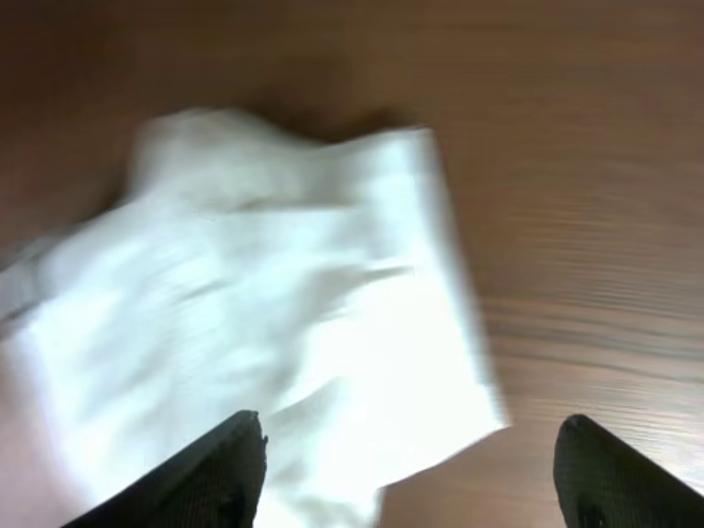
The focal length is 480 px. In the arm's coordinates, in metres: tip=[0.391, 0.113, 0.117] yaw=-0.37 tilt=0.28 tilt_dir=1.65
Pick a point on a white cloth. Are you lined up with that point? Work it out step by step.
White cloth: pixel (258, 292)
Where the gripper would land: (445, 290)
Gap right in the picture ≈ -0.092 m
Gap up in the picture ≈ -0.006 m
Picture right, in the arm's axes = (cos(yaw), sin(yaw)) = (cos(-0.37), sin(-0.37)) = (0.932, -0.362)
Picture up, in the arm's axes = (-sin(yaw), cos(yaw)) = (0.362, 0.932)
Move = gap right · picture right + gap up · picture up = -0.092 · (0.932, -0.362) + (-0.006) · (0.362, 0.932) = (-0.088, 0.028) m
Goal = tip + move = (0.391, 0.113) + (-0.088, 0.028) = (0.303, 0.141) m
Length of the move = √((-0.088)² + 0.028²) = 0.092 m
Lined up (within 0.02 m)? 0.092 ≥ 0.02, so no
